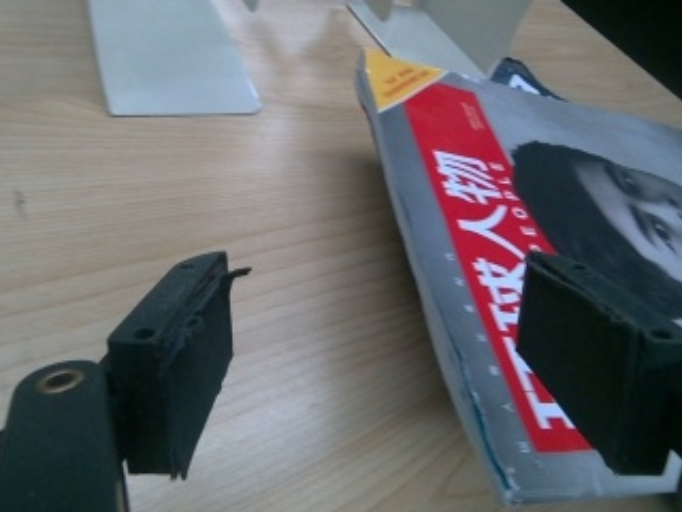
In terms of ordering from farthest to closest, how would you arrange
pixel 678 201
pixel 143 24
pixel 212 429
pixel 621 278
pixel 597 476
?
pixel 143 24 → pixel 678 201 → pixel 621 278 → pixel 212 429 → pixel 597 476

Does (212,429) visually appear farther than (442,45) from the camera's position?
No

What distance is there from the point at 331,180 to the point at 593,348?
7.63 inches

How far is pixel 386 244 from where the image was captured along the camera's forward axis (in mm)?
242

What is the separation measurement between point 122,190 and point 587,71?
492mm

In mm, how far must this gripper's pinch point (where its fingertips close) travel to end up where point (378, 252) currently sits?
124

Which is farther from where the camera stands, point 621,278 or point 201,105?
point 201,105

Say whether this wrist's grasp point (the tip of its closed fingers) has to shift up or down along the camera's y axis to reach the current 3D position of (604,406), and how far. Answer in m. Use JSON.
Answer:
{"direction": "down", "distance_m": 0.018}

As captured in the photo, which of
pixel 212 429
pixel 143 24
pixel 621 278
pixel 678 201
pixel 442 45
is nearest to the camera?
pixel 212 429

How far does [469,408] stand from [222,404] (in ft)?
0.29

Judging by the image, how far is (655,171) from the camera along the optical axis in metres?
0.26

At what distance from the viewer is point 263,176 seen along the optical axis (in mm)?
241

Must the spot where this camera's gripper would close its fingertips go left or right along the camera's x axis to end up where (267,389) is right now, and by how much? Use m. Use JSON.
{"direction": "left", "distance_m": 0.035}

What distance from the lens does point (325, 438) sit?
172mm

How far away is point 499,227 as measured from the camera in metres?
0.19

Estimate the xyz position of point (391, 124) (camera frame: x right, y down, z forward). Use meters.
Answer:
(0.022, -0.059, 0.207)

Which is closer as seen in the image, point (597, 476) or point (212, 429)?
point (597, 476)

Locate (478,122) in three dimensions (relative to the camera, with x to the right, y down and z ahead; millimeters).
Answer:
(68, -67, 232)

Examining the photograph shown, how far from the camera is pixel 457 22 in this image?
1.335 feet

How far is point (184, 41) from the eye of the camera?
0.937 ft

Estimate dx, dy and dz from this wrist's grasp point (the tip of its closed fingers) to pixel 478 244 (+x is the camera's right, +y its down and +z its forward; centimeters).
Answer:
(4.5, -1.1, 6.3)

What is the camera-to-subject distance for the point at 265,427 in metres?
0.17

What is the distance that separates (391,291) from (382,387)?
5.0 centimetres

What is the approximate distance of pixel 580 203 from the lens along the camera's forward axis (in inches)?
8.51

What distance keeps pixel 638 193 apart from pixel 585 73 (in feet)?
1.03

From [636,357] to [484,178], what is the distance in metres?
0.14

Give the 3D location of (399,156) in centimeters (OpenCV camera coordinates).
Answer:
(2.4, -4.2, 19.4)
